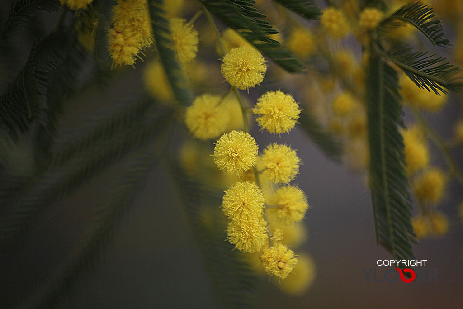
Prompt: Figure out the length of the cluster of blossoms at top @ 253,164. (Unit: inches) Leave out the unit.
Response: 1.6

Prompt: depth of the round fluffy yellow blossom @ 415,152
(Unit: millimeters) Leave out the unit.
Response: 108

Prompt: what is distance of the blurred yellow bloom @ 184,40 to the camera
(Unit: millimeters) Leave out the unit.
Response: 81

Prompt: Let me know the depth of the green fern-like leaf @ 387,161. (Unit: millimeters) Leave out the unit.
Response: 91

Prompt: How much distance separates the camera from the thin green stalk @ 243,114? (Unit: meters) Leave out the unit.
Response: 0.082

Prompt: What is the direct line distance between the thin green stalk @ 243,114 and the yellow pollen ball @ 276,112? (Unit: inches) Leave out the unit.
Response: 0.3

